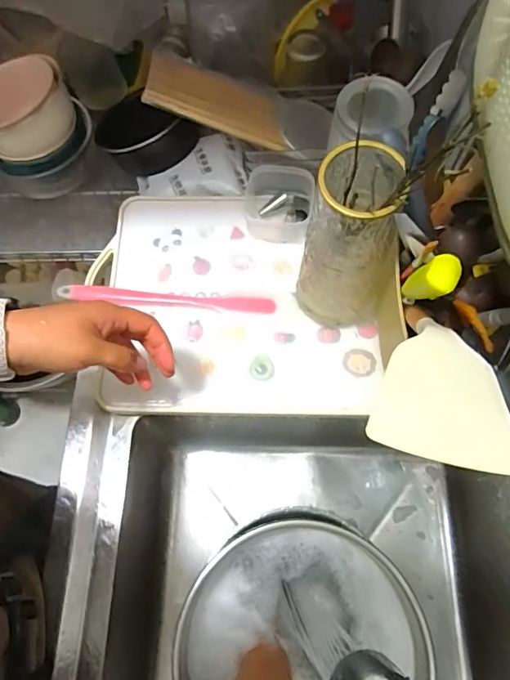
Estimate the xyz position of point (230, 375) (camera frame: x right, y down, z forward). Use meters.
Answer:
(-0.027, 0.039, 0.518)

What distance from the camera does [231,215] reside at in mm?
583

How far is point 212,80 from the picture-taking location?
1.822 feet

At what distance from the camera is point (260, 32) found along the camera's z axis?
2.299 feet

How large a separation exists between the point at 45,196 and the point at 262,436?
45.1 centimetres

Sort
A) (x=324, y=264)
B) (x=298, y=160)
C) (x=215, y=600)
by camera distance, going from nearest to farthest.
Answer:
(x=324, y=264) → (x=215, y=600) → (x=298, y=160)

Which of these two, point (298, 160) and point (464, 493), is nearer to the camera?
point (298, 160)

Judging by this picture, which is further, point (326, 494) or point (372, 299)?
point (326, 494)

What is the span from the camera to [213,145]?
2.064 feet

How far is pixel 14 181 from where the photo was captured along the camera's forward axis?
65.8 centimetres

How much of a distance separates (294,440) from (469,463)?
469 millimetres

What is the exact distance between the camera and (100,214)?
64.0cm

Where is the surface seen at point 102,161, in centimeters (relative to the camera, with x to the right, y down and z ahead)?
(-20.7, -24.3, 64.5)

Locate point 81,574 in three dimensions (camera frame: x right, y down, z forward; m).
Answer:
(-0.174, 0.235, 0.475)

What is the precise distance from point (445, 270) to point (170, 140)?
0.450 meters

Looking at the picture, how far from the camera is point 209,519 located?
0.695 m

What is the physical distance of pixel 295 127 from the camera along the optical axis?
0.576 metres

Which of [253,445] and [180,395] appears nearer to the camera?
[180,395]

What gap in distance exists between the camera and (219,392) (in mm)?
514

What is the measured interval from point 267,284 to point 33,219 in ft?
1.126

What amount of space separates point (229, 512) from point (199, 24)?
694mm

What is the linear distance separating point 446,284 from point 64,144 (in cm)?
50.5

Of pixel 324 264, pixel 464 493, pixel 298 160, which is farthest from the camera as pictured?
pixel 464 493
